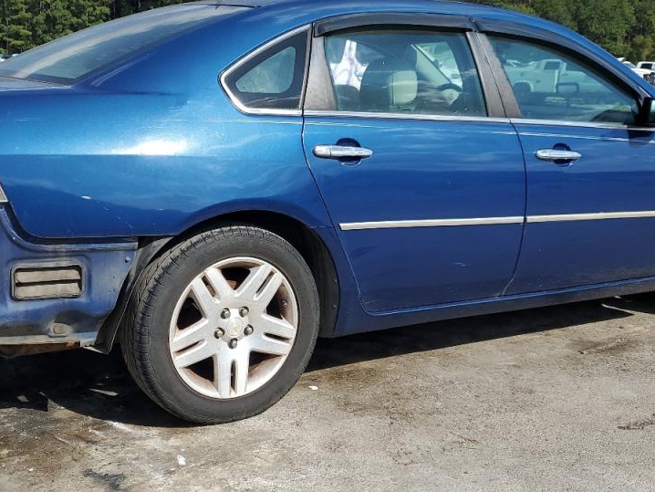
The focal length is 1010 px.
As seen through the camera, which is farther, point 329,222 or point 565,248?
point 565,248

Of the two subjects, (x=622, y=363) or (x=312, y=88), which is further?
(x=622, y=363)

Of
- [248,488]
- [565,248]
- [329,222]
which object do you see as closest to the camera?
[248,488]

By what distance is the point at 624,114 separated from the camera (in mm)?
4844

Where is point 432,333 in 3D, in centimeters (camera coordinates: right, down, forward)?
(53, 44, 512)

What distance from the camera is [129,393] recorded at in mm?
4082

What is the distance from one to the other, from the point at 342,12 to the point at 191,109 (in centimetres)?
90

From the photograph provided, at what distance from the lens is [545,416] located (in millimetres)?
3993

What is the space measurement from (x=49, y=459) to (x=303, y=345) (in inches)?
40.5

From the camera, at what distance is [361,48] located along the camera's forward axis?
4116 mm

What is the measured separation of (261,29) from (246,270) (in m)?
0.93

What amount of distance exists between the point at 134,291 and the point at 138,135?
0.55m

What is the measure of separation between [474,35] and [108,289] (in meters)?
2.03

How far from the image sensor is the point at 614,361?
472 cm

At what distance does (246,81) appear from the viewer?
3735 millimetres

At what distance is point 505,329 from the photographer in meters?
5.22

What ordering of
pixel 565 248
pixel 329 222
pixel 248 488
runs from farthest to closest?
pixel 565 248 → pixel 329 222 → pixel 248 488

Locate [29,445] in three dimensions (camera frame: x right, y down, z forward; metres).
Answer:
(-1.04, 0.70, 3.53)

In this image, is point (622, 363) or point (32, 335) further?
point (622, 363)

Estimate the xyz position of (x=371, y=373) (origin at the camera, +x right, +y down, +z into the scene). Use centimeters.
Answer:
(19, 56, 446)

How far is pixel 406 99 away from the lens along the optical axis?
4158mm

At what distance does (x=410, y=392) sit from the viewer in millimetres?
4227

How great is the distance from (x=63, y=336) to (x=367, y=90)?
1.55 m
